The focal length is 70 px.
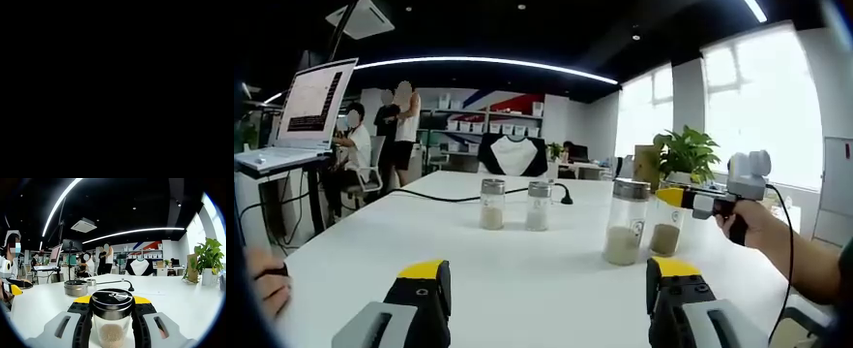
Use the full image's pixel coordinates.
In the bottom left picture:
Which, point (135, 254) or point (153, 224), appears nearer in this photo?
point (153, 224)

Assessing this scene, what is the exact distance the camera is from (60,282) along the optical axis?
0.502 meters

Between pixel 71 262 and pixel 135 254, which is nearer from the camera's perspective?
pixel 71 262

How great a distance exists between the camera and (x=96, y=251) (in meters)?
5.651

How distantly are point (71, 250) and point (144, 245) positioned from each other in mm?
4473

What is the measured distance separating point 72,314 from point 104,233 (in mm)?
4542

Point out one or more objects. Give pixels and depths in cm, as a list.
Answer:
- smaller lid [91,282]: 30.4 cm

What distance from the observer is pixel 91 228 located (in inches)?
118.69

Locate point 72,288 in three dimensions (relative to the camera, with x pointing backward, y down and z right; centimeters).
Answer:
(-12.3, 4.7, -7.6)

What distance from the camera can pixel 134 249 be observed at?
16.625 feet

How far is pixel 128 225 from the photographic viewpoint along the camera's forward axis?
3.199 metres

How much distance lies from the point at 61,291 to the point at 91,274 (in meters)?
1.882

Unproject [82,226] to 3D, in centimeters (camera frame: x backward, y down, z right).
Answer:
(-274.9, -154.3, -124.5)

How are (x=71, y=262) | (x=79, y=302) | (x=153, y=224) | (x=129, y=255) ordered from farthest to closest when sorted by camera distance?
(x=129, y=255) → (x=153, y=224) → (x=71, y=262) → (x=79, y=302)

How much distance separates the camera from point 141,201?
156.8 centimetres

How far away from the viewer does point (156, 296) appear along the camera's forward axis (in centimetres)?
29.3

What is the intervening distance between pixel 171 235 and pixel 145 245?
2.000 m

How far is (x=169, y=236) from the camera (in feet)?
11.731
